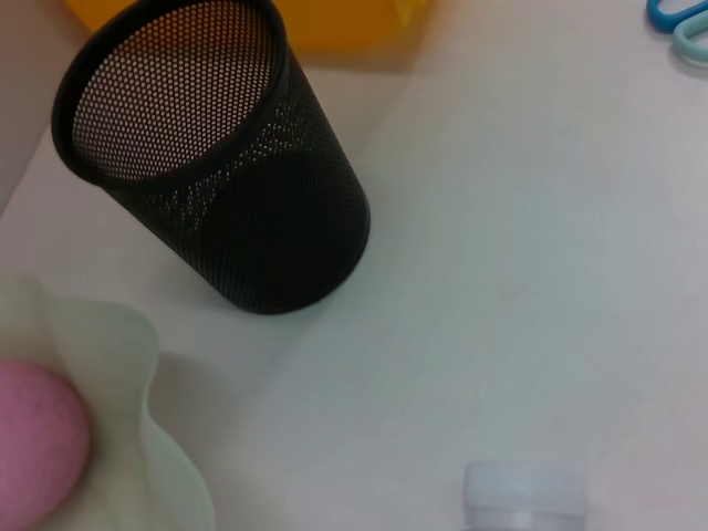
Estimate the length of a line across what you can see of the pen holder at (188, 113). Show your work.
Actual size ≈ 12.4 cm
Opposite edges: (102, 29), (364, 245)
Apparent size = √((364 − 102)² + (245 − 29)²) = 340 px
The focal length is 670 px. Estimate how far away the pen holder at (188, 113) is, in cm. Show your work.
Distance = focal length × actual size ÷ apparent size = 670 × 12.4 ÷ 340 = 24.4 cm
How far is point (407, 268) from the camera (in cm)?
27.2
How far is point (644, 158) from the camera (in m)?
0.263
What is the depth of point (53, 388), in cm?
25.1
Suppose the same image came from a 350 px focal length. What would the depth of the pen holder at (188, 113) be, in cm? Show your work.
Distance = focal length × actual size ÷ apparent size = 350 × 12.4 ÷ 340 = 12.8 cm
